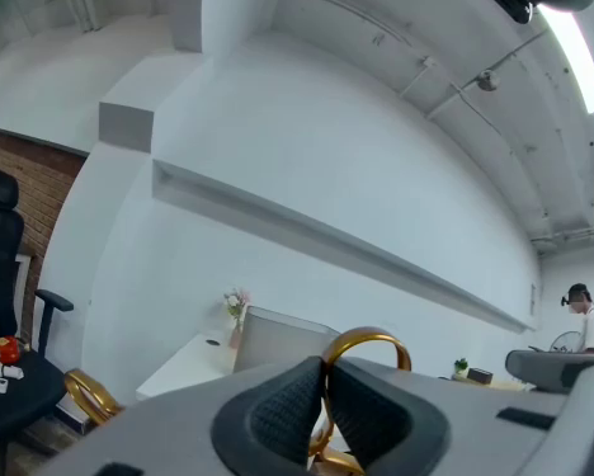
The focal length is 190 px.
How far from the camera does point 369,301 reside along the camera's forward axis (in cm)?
110.3

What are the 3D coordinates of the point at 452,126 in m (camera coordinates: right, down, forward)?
(1.556, -1.218, 1.480)

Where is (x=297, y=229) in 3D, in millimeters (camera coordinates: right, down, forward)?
(3, -51, 1093)

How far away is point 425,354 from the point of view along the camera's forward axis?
1.121 m

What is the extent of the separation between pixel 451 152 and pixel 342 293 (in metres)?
1.844

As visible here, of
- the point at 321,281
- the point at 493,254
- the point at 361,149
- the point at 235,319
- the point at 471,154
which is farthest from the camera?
the point at 471,154

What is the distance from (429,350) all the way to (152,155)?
219.7 cm

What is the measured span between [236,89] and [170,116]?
17.92 inches

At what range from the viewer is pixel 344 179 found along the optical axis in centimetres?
106.5

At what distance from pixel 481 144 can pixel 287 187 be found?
2207mm

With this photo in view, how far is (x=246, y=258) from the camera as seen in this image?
0.987 metres

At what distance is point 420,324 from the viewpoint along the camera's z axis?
116.6 cm

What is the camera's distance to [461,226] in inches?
51.65

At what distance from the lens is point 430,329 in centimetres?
118.2

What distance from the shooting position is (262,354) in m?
0.501

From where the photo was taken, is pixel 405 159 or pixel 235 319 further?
pixel 405 159

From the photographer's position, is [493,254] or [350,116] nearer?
[350,116]
